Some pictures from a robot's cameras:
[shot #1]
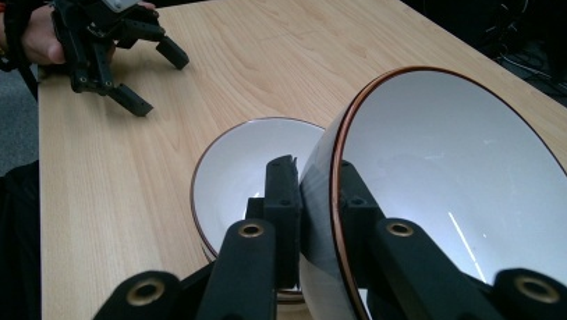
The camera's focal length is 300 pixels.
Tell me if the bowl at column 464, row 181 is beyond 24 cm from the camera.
No

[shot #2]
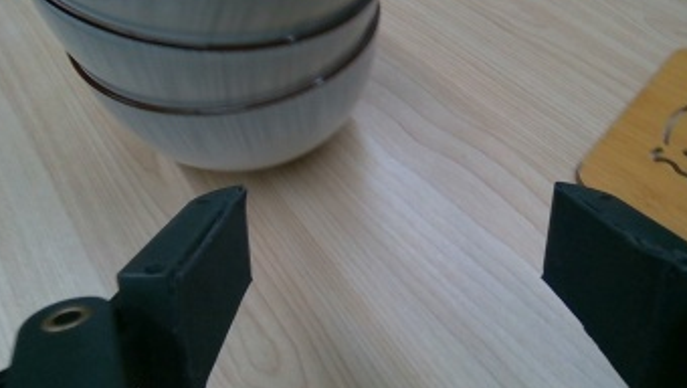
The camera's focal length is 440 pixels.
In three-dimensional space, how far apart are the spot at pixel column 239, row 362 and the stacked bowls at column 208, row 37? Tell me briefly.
I get 10.9 cm.

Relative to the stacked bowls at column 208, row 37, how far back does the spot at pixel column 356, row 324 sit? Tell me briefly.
It's 4.9 cm deeper.

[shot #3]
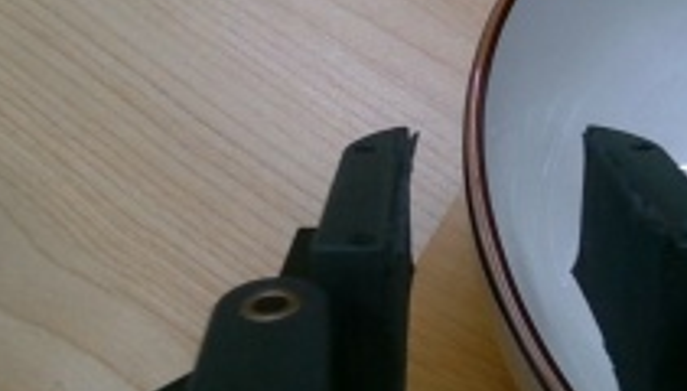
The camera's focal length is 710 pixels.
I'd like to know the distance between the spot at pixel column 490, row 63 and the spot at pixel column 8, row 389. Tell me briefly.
Just about 11.5 cm.

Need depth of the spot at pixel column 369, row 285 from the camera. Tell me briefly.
Its depth is about 7.3 cm.

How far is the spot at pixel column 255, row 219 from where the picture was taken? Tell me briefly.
Roughly 16.1 cm.

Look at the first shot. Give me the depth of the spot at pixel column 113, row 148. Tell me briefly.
The spot at pixel column 113, row 148 sits about 30.8 cm away.

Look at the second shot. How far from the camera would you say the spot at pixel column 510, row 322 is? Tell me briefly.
Its depth is about 16.3 cm.

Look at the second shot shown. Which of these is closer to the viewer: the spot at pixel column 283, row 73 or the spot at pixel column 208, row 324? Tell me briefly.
Closer: the spot at pixel column 208, row 324

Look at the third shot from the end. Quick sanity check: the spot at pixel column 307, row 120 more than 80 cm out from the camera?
No

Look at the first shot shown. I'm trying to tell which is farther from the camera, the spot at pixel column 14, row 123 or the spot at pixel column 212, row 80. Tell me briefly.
The spot at pixel column 14, row 123 is more distant.

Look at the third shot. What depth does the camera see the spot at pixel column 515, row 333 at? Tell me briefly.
Roughly 7.9 cm from the viewpoint.

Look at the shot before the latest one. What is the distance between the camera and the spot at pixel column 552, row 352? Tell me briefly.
The depth is 15.7 cm.

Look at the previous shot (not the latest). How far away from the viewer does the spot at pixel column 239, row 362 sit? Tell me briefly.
Somewhere near 15.7 cm.

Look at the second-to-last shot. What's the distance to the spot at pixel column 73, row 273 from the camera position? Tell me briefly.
Close to 17.5 cm.

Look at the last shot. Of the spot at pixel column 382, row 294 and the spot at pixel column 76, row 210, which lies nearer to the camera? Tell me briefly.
The spot at pixel column 382, row 294.

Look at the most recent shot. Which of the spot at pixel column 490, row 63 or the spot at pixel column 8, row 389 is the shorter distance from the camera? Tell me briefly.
The spot at pixel column 490, row 63.

